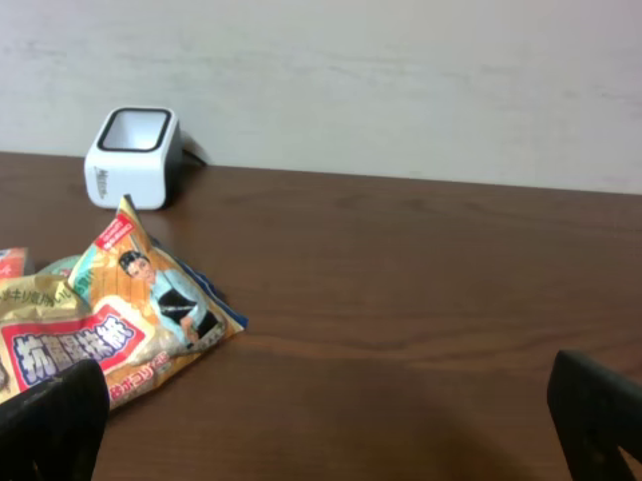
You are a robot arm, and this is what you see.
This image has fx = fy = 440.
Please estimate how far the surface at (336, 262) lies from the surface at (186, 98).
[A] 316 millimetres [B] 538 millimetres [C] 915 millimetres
A
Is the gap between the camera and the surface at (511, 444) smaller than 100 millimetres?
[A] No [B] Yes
A
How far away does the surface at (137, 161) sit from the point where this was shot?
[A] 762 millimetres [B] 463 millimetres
B
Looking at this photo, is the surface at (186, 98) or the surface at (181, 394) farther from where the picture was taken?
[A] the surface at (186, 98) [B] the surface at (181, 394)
A
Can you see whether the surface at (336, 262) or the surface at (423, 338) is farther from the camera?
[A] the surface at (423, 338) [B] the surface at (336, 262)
B
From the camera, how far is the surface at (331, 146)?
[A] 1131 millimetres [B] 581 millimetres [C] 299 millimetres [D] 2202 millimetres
B
